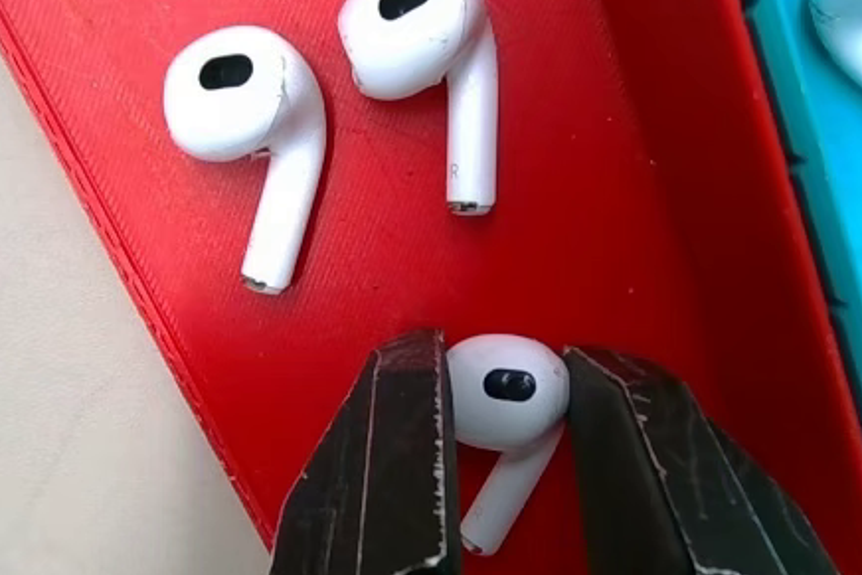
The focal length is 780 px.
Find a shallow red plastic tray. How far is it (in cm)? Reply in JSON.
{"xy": [643, 234], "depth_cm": 10.6}
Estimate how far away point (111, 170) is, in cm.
9.6
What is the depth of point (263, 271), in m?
0.095
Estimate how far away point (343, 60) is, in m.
0.097
